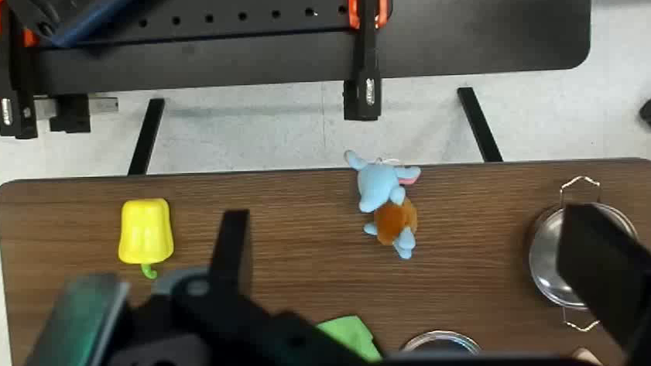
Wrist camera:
Prompt: What's the straight distance from the yellow pepper at [145, 232] over to the blue-and-orange plush toy at [385, 195]?
Response: 22.2 cm

Prompt: need distance point [415, 121] to point [354, 167]
Response: 79.8 cm

Prompt: Can you estimate how far point [346, 102] is from point [153, 105]?
Response: 84.7 cm

Prompt: Distance between point [527, 139] and point [193, 104] please
Response: 77.7 cm

